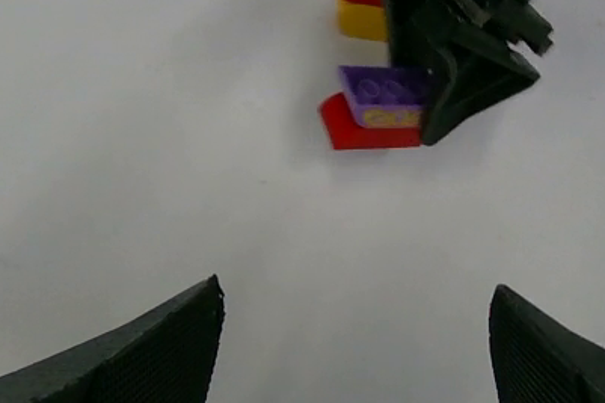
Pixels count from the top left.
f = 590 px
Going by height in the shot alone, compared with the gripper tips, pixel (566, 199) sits higher.
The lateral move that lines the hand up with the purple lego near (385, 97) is 9 millimetres right.
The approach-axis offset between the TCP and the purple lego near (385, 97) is 180 millimetres.
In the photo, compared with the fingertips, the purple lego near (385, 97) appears higher.
